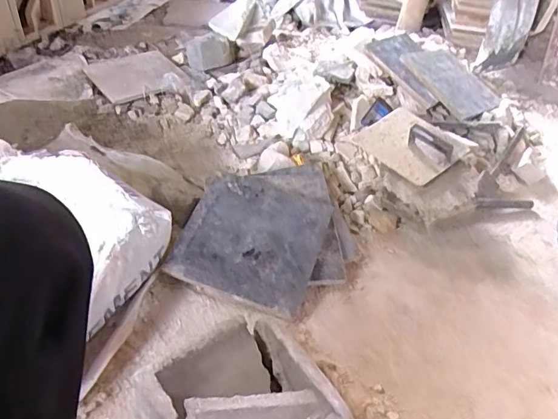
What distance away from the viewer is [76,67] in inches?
53.92

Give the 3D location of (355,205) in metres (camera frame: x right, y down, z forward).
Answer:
(0.164, -0.008, 1.011)

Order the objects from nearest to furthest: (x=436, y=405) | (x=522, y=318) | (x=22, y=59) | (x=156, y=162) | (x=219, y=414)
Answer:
(x=219, y=414) < (x=436, y=405) < (x=522, y=318) < (x=156, y=162) < (x=22, y=59)

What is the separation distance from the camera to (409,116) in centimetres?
105.2

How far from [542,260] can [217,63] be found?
1.059m

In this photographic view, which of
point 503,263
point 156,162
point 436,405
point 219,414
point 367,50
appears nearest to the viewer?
point 219,414

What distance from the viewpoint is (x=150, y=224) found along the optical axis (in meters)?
0.796

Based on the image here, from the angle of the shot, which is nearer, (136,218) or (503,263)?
(136,218)

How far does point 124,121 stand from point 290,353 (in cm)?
82.2

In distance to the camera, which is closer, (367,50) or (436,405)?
(436,405)

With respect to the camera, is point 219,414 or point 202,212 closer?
point 219,414

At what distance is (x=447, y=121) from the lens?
1.212 meters

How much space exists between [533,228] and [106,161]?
37.80 inches

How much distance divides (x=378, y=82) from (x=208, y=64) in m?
0.547

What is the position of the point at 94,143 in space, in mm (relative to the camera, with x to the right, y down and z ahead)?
(-434, -155, 1109)

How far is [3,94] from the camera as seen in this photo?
119.7 centimetres

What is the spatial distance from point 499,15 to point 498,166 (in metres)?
0.565

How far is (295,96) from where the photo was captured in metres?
1.134

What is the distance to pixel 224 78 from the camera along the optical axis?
1368 millimetres

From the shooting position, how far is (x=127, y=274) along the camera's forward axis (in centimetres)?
75.4

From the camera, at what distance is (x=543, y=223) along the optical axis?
1.043 meters

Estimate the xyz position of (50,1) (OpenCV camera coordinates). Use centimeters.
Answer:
(-70.9, -64.5, 146.0)

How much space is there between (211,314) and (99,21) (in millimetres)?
1273
